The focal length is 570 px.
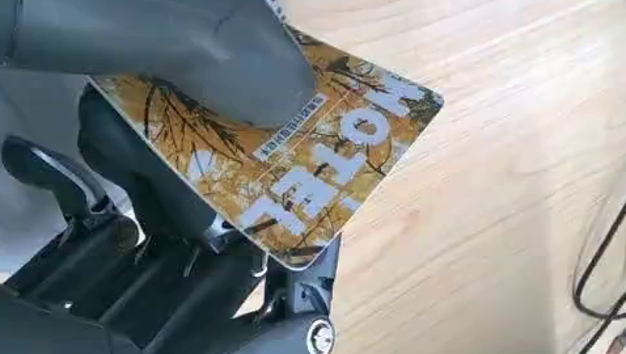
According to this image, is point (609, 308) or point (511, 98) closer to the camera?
point (511, 98)

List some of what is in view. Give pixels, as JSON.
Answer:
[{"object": "card", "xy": [286, 154]}]

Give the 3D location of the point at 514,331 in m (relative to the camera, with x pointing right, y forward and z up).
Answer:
(0.138, 0.387, -0.107)

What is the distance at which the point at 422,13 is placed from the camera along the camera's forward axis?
0.26 meters

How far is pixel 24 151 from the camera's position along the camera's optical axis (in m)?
0.14

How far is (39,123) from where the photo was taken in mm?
163

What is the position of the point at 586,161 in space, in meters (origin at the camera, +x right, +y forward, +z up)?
(0.181, 0.382, 0.009)

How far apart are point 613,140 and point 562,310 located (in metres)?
0.13

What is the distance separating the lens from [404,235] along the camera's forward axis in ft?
0.96

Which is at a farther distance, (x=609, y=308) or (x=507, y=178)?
(x=609, y=308)

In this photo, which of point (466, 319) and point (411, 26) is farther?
point (466, 319)

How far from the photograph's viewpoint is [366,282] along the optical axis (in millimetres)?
285

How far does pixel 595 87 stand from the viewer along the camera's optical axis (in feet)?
1.18

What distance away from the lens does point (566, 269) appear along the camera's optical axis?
16.07 inches

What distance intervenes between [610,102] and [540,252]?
0.350 ft

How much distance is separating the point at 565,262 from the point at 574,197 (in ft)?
0.17

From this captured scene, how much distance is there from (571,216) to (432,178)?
15.3 centimetres

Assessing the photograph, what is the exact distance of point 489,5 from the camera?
282 mm
